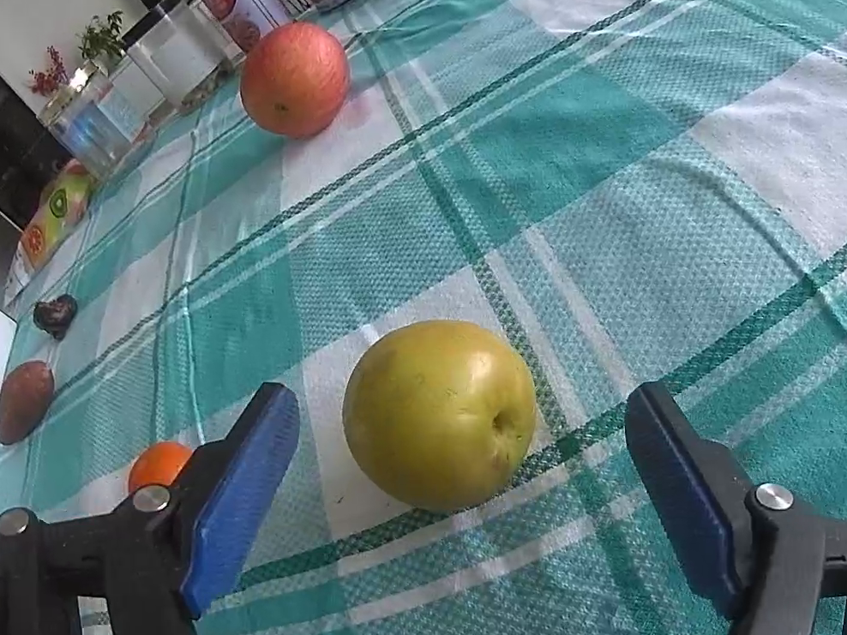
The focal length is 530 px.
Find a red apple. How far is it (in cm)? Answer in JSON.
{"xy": [295, 78], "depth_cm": 26.8}
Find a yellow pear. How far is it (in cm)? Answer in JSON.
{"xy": [441, 414], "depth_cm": 11.1}
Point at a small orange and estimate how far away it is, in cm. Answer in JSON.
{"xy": [158, 465], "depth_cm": 16.2}
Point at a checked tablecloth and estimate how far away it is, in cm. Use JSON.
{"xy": [752, 194], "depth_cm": 15.1}
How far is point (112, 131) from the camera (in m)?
0.461
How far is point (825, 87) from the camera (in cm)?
15.8
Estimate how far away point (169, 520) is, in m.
0.065
